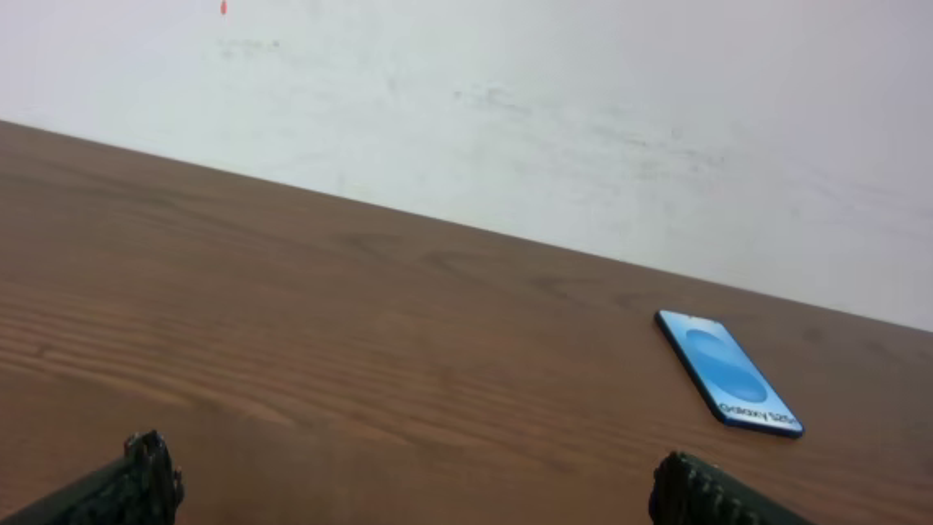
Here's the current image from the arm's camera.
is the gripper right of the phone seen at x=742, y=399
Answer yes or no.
no
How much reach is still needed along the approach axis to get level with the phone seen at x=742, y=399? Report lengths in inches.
11.2 inches
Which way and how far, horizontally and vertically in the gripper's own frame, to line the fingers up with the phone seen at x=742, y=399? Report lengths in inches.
right: 10.7 inches, down: 7.8 inches
